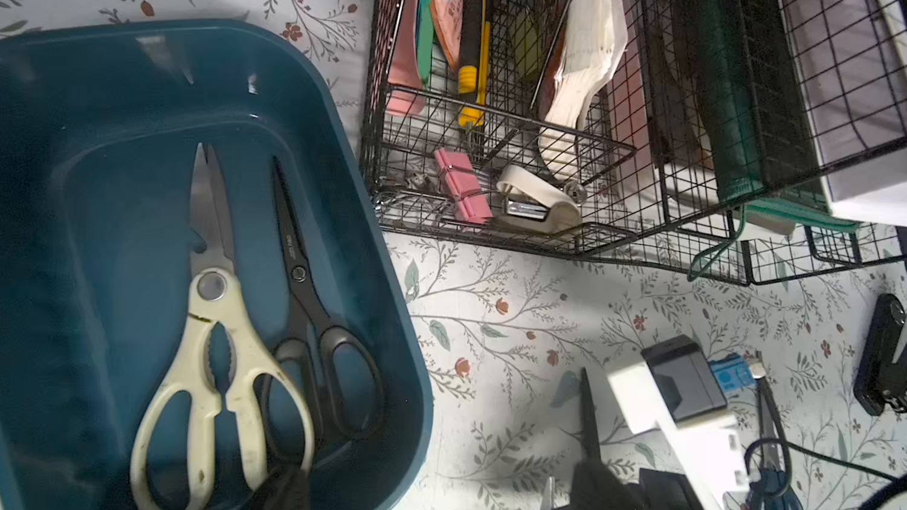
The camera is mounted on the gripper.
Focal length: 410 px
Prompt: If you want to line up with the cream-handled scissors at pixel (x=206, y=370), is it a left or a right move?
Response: left

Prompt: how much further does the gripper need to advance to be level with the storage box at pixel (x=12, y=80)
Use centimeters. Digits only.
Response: 13.9

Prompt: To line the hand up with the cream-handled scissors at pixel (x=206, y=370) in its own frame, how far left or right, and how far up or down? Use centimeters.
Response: left 12.4 / down 6.5

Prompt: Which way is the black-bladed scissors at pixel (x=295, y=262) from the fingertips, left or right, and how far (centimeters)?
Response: left 8.6

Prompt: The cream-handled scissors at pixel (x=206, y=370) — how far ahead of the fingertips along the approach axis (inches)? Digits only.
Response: 4.3

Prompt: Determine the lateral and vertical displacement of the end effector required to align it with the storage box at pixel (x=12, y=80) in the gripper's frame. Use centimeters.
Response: left 19.5 / up 7.0

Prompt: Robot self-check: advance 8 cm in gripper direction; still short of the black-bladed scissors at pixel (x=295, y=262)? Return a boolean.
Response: true

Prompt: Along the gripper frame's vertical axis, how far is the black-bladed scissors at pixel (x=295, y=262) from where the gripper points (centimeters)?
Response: down 3.0

